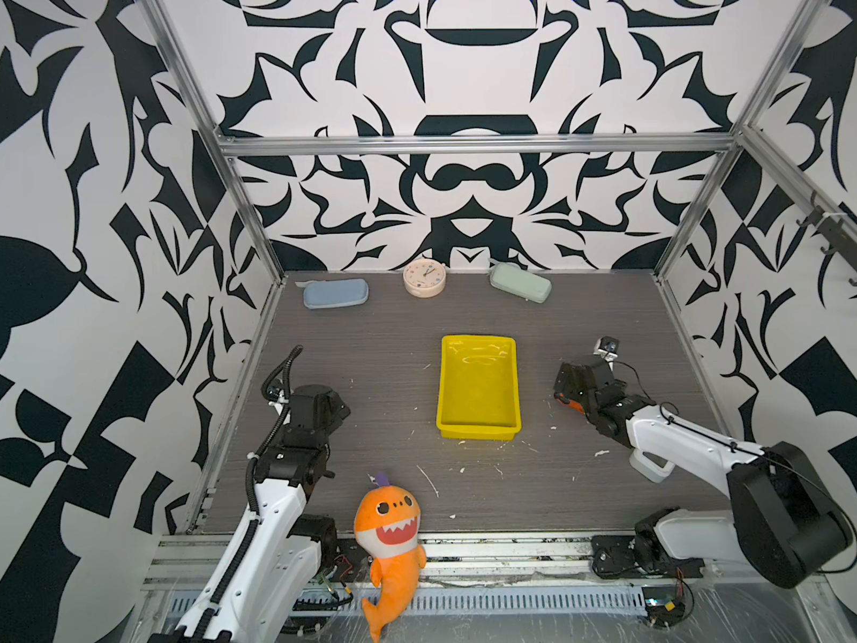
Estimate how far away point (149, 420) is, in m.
0.75
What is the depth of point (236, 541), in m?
0.48
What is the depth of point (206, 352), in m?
0.94
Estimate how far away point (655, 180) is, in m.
1.05
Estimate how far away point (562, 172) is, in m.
1.03
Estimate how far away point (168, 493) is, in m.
0.80
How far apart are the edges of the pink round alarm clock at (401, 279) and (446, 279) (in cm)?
13.1
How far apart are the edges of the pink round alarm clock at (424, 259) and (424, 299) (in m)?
0.13
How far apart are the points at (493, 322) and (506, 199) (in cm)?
33.5
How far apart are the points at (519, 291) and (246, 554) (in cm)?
90.3
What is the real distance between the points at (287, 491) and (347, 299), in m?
0.67
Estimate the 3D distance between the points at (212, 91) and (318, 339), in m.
0.63
